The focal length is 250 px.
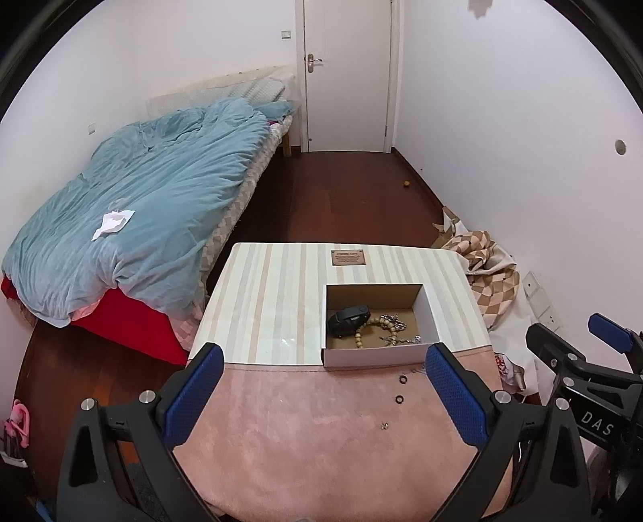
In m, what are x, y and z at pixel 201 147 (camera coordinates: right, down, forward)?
(-0.532, -0.547, 0.880)

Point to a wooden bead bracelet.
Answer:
(368, 329)

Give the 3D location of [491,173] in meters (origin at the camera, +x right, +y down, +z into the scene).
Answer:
(0.790, -0.465, 0.892)

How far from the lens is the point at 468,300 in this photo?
1.535 ft

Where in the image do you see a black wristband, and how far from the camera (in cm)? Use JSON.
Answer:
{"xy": [348, 319], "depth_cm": 39.4}

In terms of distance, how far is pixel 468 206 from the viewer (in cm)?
114.5

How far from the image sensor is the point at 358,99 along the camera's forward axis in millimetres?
1912

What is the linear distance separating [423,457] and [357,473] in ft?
0.331

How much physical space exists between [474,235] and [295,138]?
2.017 m

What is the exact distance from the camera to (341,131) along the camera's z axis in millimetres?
2167

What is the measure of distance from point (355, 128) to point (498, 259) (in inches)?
77.20

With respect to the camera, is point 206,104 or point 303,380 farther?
point 206,104

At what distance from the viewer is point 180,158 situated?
29.54 inches

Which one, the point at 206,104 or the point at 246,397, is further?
the point at 206,104

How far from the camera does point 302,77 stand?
1.737m

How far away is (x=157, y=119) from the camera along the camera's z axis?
1379 mm

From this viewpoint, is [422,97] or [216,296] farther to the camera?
[422,97]

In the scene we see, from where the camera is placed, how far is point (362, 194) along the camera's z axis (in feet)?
5.518

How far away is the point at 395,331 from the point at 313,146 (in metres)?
2.343

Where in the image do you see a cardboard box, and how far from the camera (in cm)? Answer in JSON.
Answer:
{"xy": [378, 356], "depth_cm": 35.1}

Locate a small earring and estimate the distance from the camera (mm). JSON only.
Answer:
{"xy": [385, 426], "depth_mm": 308}

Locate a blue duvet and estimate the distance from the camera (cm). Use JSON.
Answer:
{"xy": [141, 225], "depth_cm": 41.8}
